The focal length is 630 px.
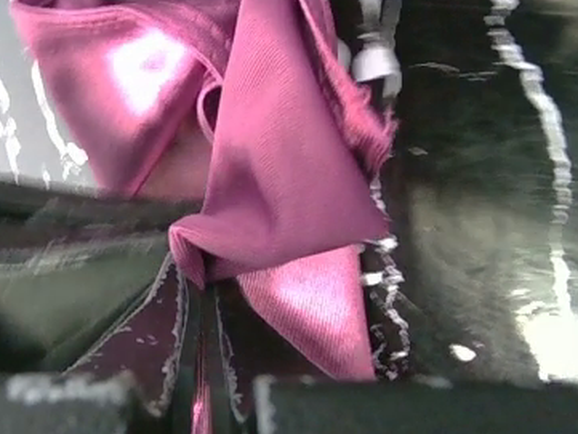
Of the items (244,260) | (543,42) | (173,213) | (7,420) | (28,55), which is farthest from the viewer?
(28,55)

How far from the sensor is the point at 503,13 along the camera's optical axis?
109 millimetres

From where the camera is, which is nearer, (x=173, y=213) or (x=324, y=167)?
(x=324, y=167)

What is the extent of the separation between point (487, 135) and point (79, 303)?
0.306 ft

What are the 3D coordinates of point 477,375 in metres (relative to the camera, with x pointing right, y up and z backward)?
(0.045, -0.038, -0.160)

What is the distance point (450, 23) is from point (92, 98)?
0.10 m

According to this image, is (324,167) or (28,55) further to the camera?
(28,55)

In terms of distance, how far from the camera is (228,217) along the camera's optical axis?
0.429ft

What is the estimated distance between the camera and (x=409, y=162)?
13.9cm

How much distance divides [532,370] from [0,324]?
119mm

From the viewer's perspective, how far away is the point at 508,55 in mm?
112

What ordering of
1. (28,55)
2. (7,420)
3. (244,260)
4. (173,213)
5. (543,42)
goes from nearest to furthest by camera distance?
1. (7,420)
2. (543,42)
3. (244,260)
4. (173,213)
5. (28,55)

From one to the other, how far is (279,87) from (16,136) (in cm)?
20.3

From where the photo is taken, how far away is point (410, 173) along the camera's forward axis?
5.53 inches

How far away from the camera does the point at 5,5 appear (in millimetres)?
226

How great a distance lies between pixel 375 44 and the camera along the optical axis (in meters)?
0.13

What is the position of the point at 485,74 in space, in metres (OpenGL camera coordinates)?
(0.035, 0.026, -0.117)

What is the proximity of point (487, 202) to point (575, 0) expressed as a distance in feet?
0.14

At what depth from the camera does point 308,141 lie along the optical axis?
0.13m

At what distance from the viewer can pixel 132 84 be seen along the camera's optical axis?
159 millimetres

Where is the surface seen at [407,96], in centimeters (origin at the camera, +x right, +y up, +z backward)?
(2.4, 2.5, -13.1)

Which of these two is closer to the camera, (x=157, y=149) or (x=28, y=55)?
(x=157, y=149)

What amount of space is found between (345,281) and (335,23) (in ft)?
0.20
